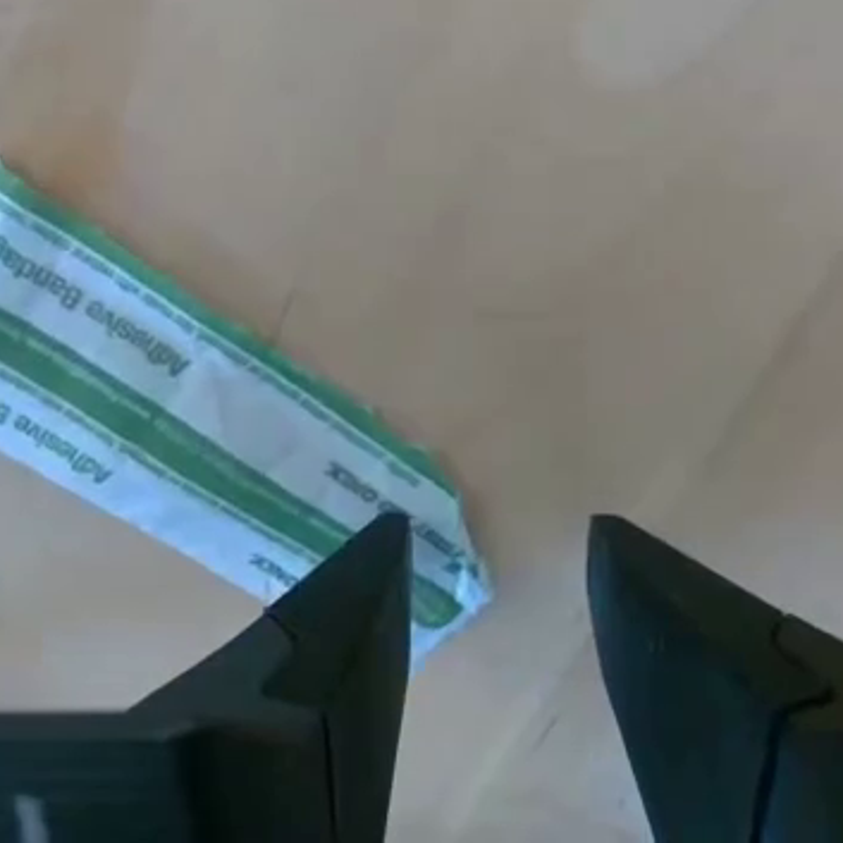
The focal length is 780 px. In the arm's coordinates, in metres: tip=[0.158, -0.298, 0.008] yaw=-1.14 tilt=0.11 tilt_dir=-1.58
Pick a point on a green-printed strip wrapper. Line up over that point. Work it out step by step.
Green-printed strip wrapper: at (44, 342)
Where the gripper would land: (499, 518)
Gap right in the picture ≈ -0.062 m
Gap up in the picture ≈ 0.030 m
Picture right, in the arm's axes = (cos(yaw), sin(yaw)) = (cos(-1.14), sin(-1.14)) = (0.418, -0.909)
Picture up, in the arm's axes = (-sin(yaw), cos(yaw)) = (0.909, 0.418)
Move = gap right · picture right + gap up · picture up = -0.062 · (0.418, -0.909) + 0.030 · (0.909, 0.418) = (0.001, 0.069) m
New position = tip + move = (0.158, -0.298) + (0.001, 0.069) = (0.159, -0.229) m
Length of the move = √(0.001² + 0.069²) = 0.069 m
Lined up before moving (within 0.02 m)? 0.069 ≥ 0.02, so no
